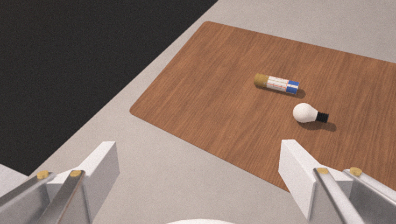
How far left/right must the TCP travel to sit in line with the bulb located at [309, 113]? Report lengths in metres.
My estimate is 0.146 m right.
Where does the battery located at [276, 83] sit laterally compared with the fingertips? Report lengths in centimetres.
Close to 11.8 cm right.
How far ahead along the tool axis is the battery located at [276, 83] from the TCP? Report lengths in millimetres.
221 mm in the pointing direction.
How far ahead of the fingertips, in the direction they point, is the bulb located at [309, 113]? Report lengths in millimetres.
Around 163 mm to go.
